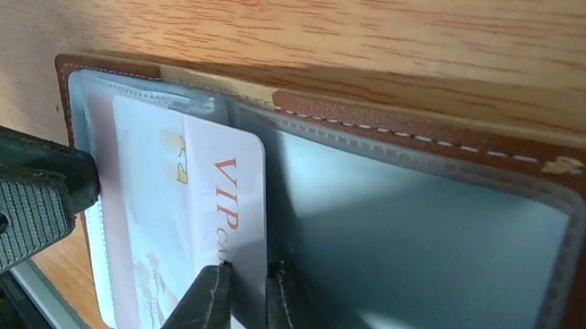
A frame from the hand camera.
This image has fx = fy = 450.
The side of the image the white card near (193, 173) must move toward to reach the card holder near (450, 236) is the right.
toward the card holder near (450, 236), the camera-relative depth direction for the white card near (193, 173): closer
